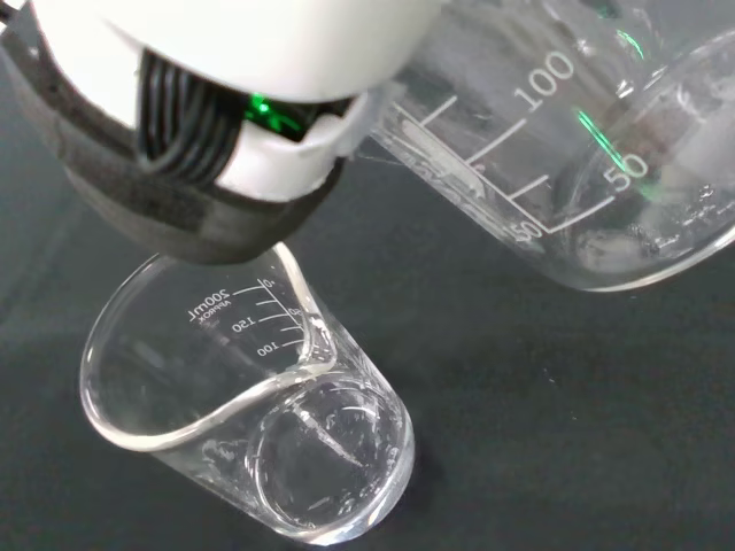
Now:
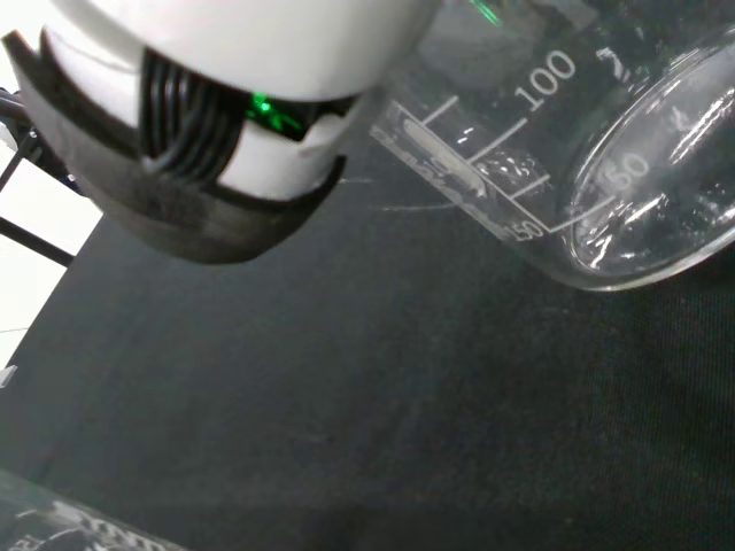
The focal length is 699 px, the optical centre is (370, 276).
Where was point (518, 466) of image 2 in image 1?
[489, 317]
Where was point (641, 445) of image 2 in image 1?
[556, 310]
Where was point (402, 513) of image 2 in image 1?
[415, 338]
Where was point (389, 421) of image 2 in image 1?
[397, 290]
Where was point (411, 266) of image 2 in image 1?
[399, 199]
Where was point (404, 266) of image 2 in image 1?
[393, 198]
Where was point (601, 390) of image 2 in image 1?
[535, 284]
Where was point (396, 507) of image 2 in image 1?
[410, 335]
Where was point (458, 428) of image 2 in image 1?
[449, 297]
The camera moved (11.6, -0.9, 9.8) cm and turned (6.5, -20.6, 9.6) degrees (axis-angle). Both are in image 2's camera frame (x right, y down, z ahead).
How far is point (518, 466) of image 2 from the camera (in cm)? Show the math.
In image 1: (489, 317)
Lens distortion: small
With the camera's turn undone = (489, 317) rotated by (-6.5, 20.6, -9.6) degrees = (794, 362)
Shift in x = 794 - 518 = 276 px
Pixels from centre = 794 - 370 = 424 px
Depth = (focal length * move right - pixels from centre * move ahead) / shift = (699 * 11.6 - 424 * 9.8) / 276 = (8108.4 - 4155.2) / 276 = 3953.2 / 276 = 14.3 cm
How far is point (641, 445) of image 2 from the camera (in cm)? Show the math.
In image 1: (556, 310)
Lens distortion: small
With the camera's turn undone = (556, 310) rotated by (-6.5, 20.6, -9.6) degrees = (883, 343)
Shift in x = 883 - 641 = 242 px
Pixels from centre = 883 - 370 = 513 px
Depth = (focal length * move right - pixels from centre * move ahead) / shift = (699 * 11.6 - 513 * 9.8) / 242 = (8108.4 - 5027.4) / 242 = 3081 / 242 = 12.7 cm
